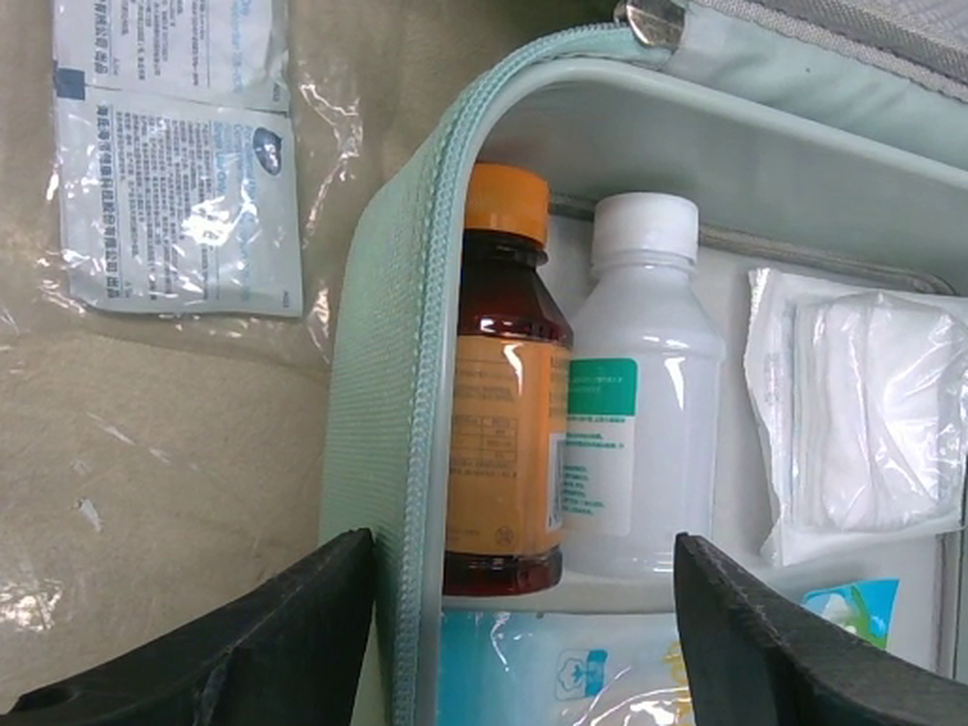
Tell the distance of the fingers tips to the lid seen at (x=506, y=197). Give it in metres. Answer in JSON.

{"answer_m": 0.081}

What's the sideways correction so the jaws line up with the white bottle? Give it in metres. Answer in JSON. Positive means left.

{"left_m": -0.030}

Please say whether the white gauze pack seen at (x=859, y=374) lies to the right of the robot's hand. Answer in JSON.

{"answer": true}

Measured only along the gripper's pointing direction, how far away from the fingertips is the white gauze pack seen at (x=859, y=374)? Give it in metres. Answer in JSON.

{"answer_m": 0.099}

